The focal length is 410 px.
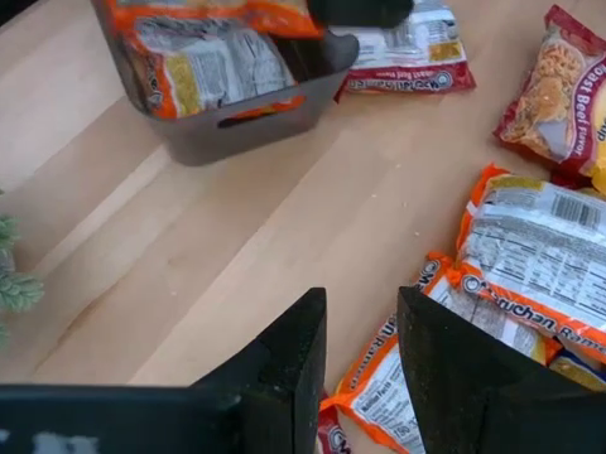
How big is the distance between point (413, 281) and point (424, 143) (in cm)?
11.6

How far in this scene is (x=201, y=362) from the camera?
26.7 centimetres

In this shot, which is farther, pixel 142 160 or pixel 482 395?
pixel 142 160

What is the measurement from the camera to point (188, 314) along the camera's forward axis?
0.274 m

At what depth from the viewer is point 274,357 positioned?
0.067m

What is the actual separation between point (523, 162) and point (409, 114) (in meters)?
0.107

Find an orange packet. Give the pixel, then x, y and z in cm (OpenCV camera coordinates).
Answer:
(571, 266), at (17.2, 2.6, 25.3)

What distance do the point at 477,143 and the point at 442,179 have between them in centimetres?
5.0

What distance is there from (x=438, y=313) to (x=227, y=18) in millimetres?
257

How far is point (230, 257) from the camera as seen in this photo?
0.287 m

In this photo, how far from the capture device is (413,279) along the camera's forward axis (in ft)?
0.989

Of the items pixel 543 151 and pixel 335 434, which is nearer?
pixel 335 434

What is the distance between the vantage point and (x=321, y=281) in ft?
0.956

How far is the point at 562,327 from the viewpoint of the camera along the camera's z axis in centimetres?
24.6

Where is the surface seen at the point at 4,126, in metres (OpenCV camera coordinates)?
(-0.206, -0.069, 0.289)

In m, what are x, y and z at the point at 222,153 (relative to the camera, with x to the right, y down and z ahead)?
(-0.057, -0.053, 0.295)

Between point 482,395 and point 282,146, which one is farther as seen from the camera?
point 282,146

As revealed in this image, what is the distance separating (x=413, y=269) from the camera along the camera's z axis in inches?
11.95
